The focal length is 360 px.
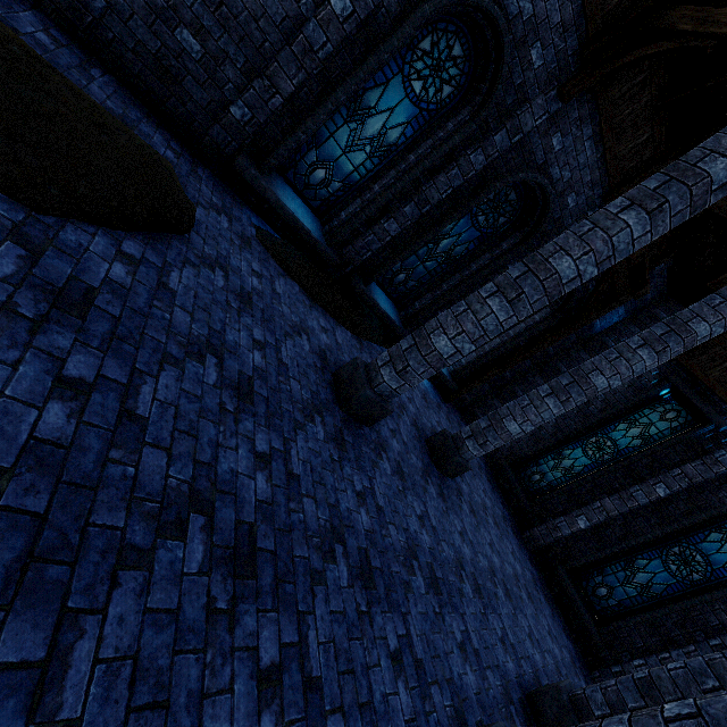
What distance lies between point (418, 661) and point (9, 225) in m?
4.82

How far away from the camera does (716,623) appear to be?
7469 millimetres

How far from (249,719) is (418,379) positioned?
374 centimetres

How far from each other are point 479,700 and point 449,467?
353cm

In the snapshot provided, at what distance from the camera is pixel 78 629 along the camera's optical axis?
161cm

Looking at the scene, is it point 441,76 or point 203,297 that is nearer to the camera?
point 203,297

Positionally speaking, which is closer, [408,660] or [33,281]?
[33,281]

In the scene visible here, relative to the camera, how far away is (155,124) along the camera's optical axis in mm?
5156

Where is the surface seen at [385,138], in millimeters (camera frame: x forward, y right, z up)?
(6535, 398, 4054)

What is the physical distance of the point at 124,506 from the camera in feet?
6.73

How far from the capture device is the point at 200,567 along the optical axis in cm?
221

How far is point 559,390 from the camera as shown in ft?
21.3

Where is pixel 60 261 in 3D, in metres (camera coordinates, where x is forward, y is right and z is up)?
(2.60, -2.16, 0.73)

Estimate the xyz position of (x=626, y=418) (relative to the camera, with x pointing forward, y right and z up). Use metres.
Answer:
(10.27, 7.43, -1.56)

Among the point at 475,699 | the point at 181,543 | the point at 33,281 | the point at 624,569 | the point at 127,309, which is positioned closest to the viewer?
the point at 181,543

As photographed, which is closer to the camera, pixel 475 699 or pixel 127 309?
pixel 127 309

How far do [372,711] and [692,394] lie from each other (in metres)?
10.9

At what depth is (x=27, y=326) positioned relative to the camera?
216 centimetres

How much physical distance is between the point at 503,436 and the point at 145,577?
616 cm

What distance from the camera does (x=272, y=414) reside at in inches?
145

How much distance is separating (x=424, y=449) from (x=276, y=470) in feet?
14.5

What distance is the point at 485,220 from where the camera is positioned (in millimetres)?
8172

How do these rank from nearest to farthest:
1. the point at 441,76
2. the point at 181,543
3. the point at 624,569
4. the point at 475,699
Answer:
the point at 181,543
the point at 475,699
the point at 441,76
the point at 624,569
